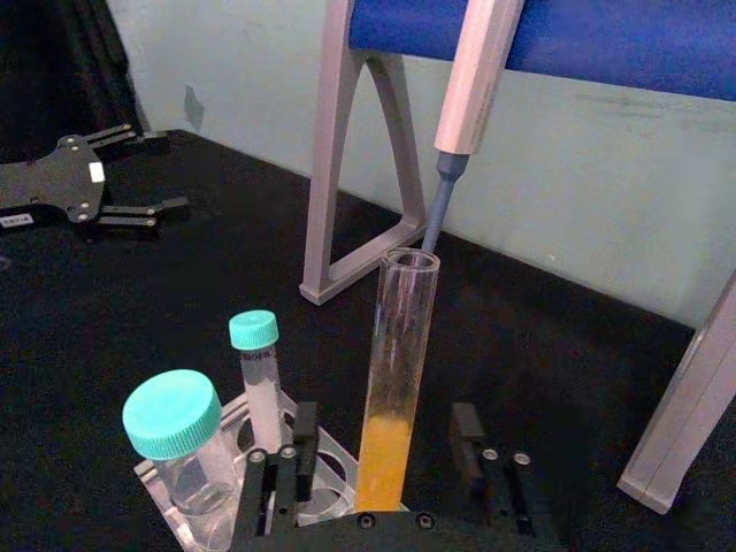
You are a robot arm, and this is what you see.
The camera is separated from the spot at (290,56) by 21 in.
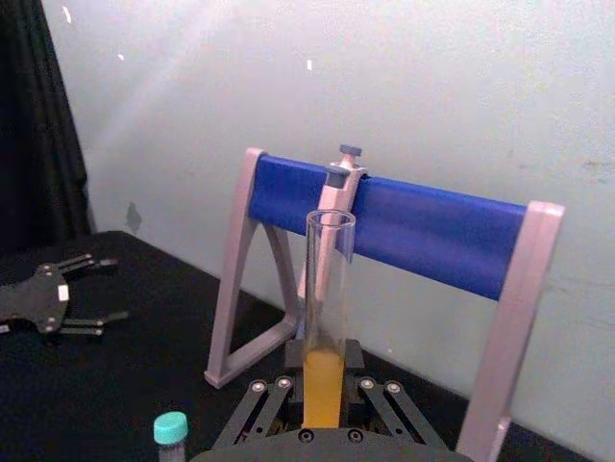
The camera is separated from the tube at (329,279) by 5 in.
